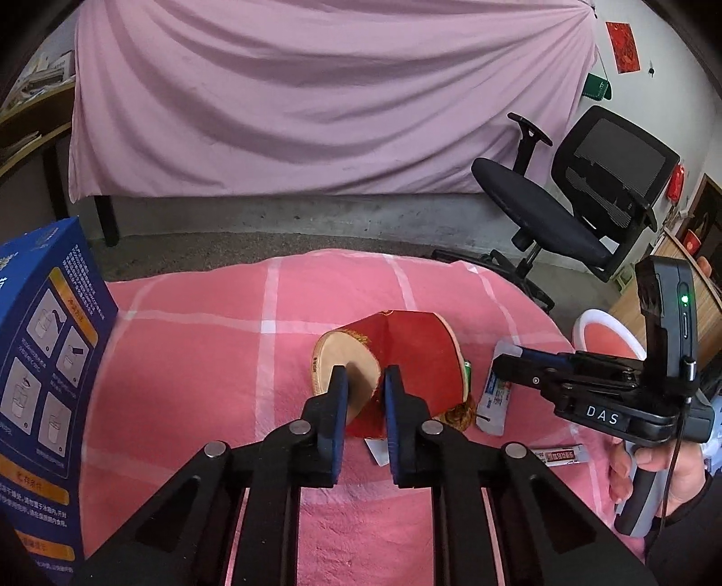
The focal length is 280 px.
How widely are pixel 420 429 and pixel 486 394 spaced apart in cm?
11.5

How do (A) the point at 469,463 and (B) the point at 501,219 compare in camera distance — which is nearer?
(A) the point at 469,463

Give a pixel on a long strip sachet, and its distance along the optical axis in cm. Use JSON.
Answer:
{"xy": [560, 455], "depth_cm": 13.1}

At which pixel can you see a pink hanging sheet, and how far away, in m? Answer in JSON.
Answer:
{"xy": [316, 90], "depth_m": 0.603}

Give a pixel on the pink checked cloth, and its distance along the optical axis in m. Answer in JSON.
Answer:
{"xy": [226, 343], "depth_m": 0.144}

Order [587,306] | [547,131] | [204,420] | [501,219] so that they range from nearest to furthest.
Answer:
1. [204,420]
2. [547,131]
3. [501,219]
4. [587,306]

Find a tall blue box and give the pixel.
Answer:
(41, 383)

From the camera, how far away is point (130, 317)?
13.3cm

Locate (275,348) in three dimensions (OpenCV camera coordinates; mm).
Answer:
(-50, 25, 151)

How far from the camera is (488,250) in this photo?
1.316 m

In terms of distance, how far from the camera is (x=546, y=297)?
0.993 m

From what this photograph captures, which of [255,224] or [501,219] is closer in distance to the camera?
[255,224]

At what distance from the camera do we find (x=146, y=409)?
3.89 inches

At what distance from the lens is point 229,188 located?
29.17 inches

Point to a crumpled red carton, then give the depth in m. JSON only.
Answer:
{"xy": [406, 356], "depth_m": 0.132}

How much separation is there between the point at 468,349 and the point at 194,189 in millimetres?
879

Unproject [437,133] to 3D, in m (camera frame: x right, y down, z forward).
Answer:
(0.245, -0.560, 0.758)

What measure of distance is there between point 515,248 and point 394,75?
1.102 meters

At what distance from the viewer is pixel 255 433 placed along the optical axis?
0.365 feet

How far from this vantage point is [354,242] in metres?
1.093

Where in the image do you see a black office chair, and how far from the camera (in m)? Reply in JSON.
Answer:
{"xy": [587, 203], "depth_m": 0.703}

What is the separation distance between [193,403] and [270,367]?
47 mm

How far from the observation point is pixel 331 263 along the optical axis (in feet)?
0.736
